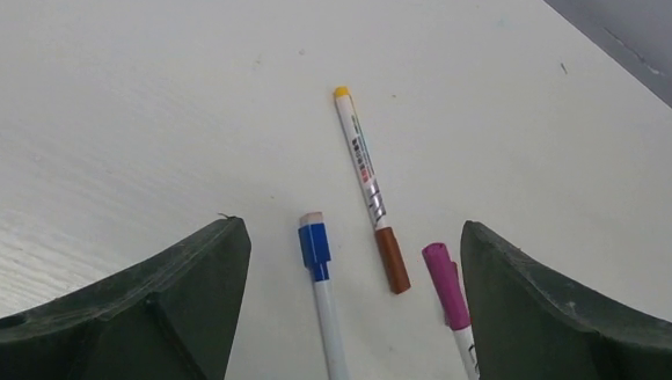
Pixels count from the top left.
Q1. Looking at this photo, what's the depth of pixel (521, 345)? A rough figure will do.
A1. 9 centimetres

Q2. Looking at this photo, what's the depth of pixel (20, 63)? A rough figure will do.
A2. 26 centimetres

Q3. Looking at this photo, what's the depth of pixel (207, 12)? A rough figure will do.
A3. 32 centimetres

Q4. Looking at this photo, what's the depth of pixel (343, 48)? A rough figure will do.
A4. 36 centimetres

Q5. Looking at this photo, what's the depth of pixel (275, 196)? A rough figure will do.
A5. 30 centimetres

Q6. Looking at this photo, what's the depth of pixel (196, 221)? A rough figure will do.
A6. 27 centimetres

